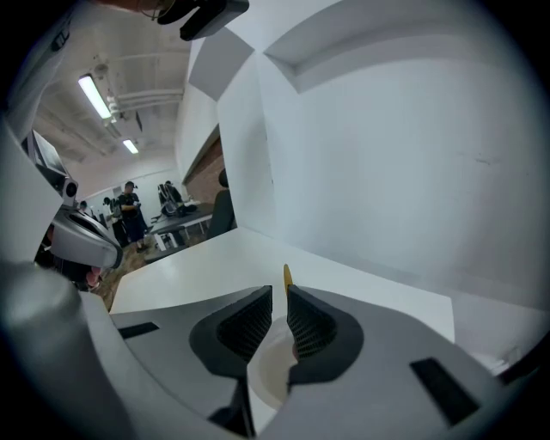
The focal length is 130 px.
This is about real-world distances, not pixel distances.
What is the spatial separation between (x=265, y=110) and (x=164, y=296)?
595 mm

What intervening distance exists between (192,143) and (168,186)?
647mm

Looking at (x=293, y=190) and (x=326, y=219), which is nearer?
(x=326, y=219)

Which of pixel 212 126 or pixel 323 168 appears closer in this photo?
pixel 323 168

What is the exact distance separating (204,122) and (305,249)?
1322 mm

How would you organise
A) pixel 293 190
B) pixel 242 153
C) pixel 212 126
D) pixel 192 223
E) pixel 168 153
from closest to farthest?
pixel 293 190
pixel 242 153
pixel 212 126
pixel 192 223
pixel 168 153

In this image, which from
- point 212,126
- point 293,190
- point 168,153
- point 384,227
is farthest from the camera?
point 168,153

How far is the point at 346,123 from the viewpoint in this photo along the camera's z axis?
0.656 ft

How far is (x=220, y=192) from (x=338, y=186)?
1.050 meters

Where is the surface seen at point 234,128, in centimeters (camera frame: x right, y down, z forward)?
(-17.7, -38.7, 47.2)

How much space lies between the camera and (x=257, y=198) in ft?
1.603

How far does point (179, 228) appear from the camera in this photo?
98.3cm

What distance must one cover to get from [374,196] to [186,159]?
8.750ft

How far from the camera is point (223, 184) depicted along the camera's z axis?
101.6 centimetres

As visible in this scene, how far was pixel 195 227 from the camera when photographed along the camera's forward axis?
10.887 feet

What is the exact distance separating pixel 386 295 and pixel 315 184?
29.1 centimetres

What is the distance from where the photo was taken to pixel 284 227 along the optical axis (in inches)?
16.86

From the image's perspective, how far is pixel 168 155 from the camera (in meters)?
3.071

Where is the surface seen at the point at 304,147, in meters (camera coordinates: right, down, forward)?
(0.069, -0.174, 0.286)

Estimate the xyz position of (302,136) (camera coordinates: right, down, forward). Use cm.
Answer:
(6.3, -20.1, 27.8)

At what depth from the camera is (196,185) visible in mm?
2451

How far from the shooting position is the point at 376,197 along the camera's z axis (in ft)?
0.698

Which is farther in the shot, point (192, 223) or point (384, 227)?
point (192, 223)
